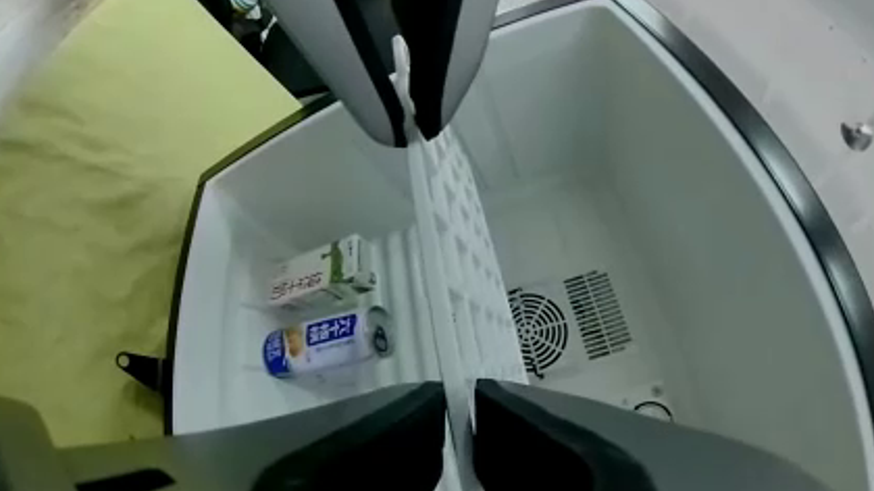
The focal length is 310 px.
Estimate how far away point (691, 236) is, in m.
0.19
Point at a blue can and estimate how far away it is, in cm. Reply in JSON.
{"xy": [313, 348], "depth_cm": 26.2}
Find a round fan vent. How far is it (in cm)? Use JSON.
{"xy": [556, 321], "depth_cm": 30.9}
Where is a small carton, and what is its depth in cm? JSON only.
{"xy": [323, 275], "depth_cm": 29.8}
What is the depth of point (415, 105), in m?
0.14
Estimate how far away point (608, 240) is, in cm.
33.1
